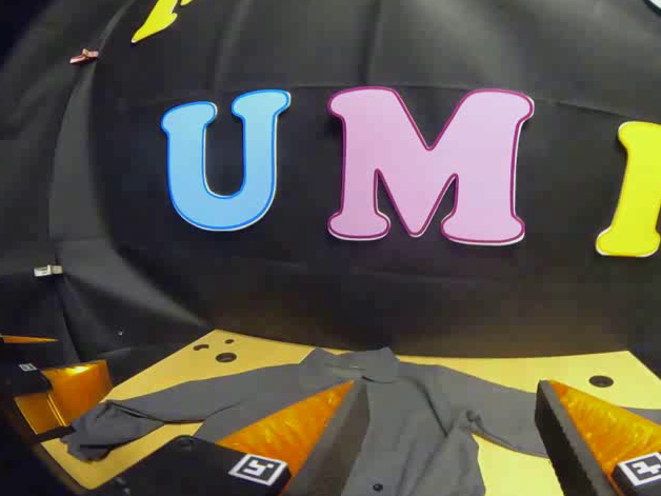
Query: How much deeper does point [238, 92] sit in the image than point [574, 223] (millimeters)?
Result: 104 mm.
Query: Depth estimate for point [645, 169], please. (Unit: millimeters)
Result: 394 mm.
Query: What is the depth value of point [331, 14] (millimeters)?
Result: 500 mm.
